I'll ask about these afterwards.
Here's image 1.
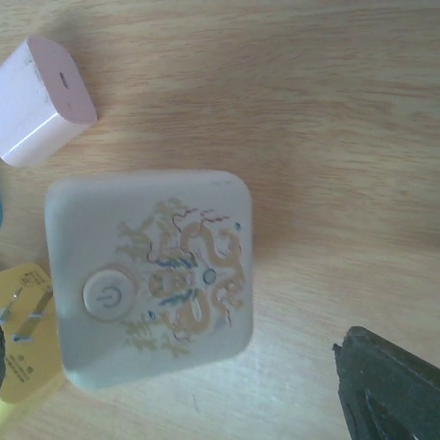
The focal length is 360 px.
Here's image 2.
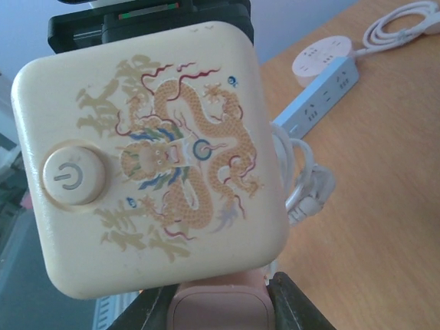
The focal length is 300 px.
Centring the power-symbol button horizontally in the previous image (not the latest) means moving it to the right.
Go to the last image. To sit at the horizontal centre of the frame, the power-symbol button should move right.
